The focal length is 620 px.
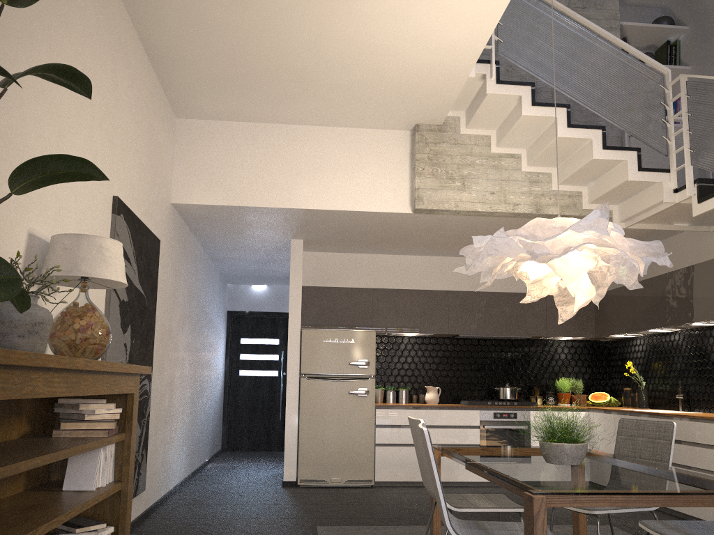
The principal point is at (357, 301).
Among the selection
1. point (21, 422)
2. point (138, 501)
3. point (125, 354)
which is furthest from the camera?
point (138, 501)

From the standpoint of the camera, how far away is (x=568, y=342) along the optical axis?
25.5ft

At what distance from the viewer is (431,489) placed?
3350 millimetres

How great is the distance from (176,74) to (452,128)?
2.52 meters

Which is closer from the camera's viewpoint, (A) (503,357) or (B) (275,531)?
(B) (275,531)

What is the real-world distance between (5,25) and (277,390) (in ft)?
26.7

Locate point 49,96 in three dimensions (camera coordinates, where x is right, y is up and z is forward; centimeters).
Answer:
(-146, 97, 293)

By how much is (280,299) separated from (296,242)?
341 centimetres

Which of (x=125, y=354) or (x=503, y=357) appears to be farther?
(x=503, y=357)

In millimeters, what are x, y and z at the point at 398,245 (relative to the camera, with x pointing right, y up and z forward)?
(486, 655, 7227)

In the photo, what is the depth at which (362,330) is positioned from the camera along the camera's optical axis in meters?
6.86

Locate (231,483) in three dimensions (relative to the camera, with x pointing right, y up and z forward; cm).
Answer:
(-137, -200, 678)

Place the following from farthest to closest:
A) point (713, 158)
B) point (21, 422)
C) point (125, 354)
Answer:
point (713, 158), point (125, 354), point (21, 422)

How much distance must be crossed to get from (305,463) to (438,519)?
2.97 metres

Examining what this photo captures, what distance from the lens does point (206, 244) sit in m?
7.32

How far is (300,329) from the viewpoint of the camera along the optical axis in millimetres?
6874

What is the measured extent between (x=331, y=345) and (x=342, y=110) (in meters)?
2.53

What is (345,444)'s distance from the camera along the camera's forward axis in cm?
667

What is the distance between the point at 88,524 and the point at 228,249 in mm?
5218

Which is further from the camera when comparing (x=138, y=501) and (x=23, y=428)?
(x=138, y=501)

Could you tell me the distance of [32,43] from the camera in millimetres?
2732

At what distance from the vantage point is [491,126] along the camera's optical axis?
18.9 ft

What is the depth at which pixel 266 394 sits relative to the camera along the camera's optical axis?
10.2m
